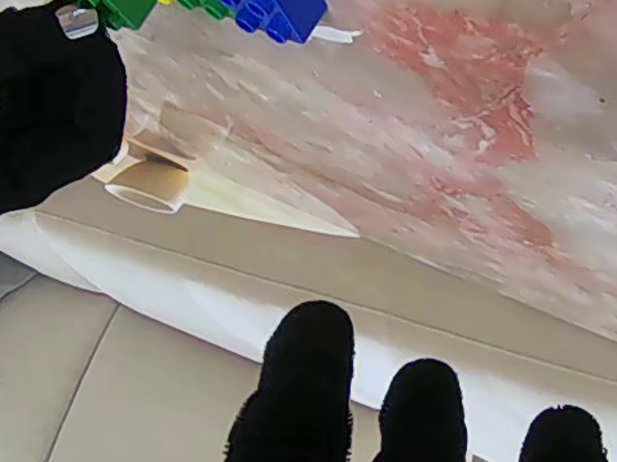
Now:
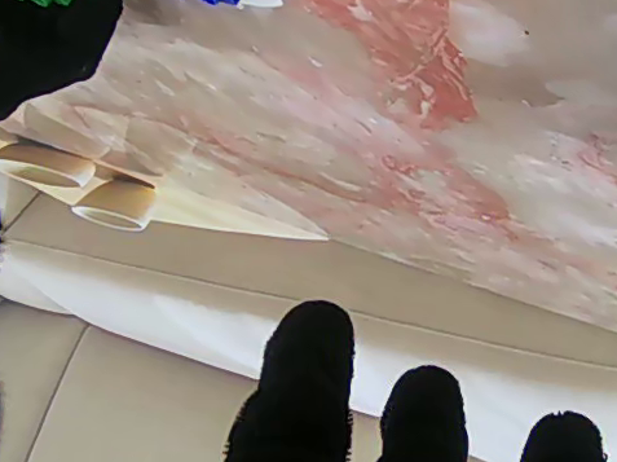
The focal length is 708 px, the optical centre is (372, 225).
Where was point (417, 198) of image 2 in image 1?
[458, 216]
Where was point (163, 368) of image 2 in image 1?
[192, 352]
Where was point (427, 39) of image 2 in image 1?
[497, 91]
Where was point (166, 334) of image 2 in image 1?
[195, 319]
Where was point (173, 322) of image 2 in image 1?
[203, 308]
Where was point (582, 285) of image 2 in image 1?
out of view
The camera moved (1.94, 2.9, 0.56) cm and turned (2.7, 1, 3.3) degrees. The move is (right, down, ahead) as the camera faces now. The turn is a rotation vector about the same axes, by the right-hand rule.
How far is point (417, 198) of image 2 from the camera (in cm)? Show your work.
Same point in image 1: (458, 216)
Lens distortion: small
Corrected for the turn = (458, 216) rotated by (-2.7, -1, -3.3) degrees = (446, 245)
Disparity in y = 245 - 198 = 47 px
Pixels from centre = 245 - 225 = 20 px
Depth = (focal length * move down - pixels from centre * move ahead) / disparity = (708 * 2.9 - 20 * 0.56) / 47 = (2053.2 - 11.2) / 47 = 2042 / 47 = 43.4 cm
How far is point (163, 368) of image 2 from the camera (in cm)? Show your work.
Same point in image 1: (192, 352)
Lens distortion: small
Corrected for the turn = (192, 352) rotated by (-2.7, -1, -3.3) degrees = (186, 398)
Disparity in y = 398 - 368 = 30 px
Pixels from centre = 398 - 225 = 173 px
Depth = (focal length * move down - pixels from centre * move ahead) / disparity = (708 * 2.9 - 173 * 0.56) / 30 = (2053.2 - 96.88) / 30 = 1956.32 / 30 = 65.2 cm
